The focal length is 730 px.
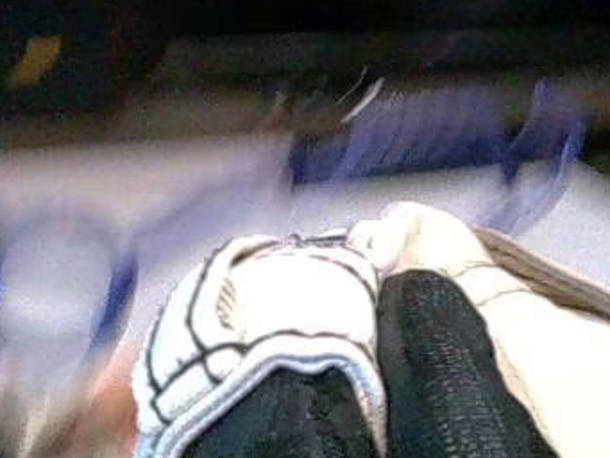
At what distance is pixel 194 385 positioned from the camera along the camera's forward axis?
7.5cm

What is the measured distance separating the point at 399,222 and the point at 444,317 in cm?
3.4

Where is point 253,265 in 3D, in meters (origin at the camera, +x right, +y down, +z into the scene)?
(-0.007, 0.005, 0.090)

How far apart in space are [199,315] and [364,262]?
24 millimetres

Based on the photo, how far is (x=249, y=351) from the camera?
75mm

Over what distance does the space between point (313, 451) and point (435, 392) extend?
14 millimetres

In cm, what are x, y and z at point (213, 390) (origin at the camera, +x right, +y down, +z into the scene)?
(-0.9, 1.6, 7.3)

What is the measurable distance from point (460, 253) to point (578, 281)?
0.017 m

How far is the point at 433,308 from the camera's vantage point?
0.081 meters

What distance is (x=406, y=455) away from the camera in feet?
0.220

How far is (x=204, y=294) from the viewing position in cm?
8.4

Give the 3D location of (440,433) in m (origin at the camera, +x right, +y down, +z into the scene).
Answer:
(0.012, 0.019, 0.066)

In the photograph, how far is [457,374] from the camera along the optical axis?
0.234 feet

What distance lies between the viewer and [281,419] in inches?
2.60

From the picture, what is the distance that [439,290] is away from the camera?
0.279 ft

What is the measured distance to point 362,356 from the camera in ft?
0.249
